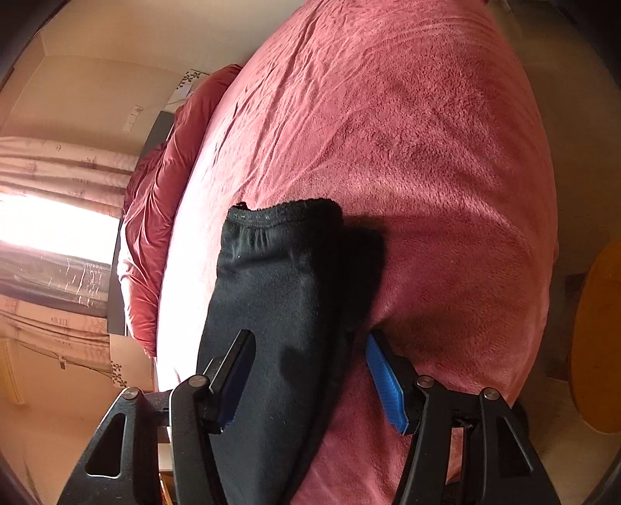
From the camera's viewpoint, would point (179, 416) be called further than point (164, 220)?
No

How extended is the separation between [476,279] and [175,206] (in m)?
1.431

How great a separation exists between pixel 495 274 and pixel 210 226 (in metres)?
0.466

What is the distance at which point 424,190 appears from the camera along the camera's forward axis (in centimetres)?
12.4

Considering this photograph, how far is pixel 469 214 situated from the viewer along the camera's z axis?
102 millimetres

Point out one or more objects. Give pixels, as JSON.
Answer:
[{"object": "gathered waistband", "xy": [280, 216]}]

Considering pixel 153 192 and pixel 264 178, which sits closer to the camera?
pixel 264 178

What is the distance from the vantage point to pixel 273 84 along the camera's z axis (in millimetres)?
377

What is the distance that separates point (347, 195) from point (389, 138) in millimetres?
55

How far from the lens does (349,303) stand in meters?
0.145

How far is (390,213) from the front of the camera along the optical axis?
141mm

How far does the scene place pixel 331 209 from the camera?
0.458 feet

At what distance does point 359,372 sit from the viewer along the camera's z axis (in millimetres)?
138

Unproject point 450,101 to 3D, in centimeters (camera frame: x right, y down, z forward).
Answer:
(9.7, -11.5, 11.1)

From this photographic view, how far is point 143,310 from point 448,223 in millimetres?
1502

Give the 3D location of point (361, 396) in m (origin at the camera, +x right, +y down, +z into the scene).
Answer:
(0.033, 0.078, 0.132)

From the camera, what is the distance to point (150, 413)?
0.063 metres
